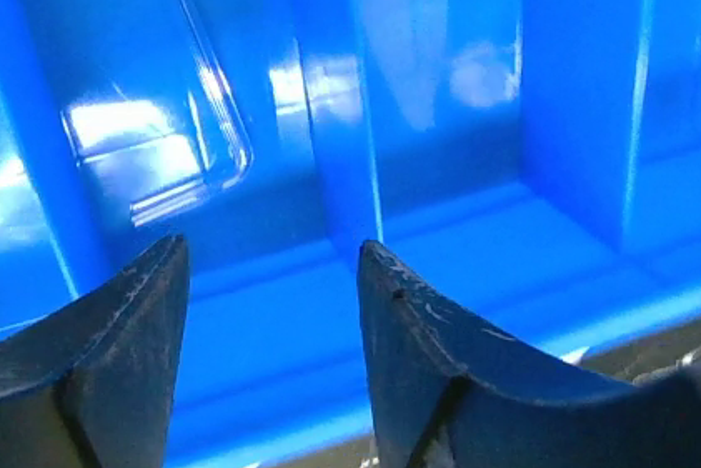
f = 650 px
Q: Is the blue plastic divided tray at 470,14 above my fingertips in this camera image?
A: Yes.
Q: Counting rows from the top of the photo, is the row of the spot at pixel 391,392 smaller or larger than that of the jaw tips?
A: Larger.
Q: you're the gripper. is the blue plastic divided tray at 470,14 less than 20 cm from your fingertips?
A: Yes.
